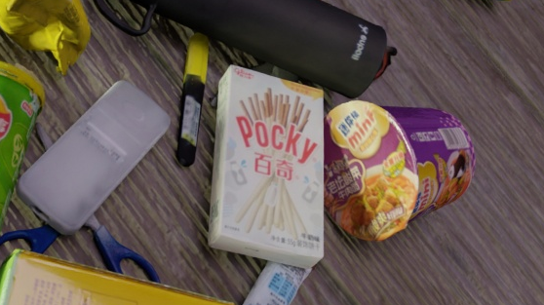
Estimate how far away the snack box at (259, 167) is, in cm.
70.3
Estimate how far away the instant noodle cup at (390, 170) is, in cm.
73.7
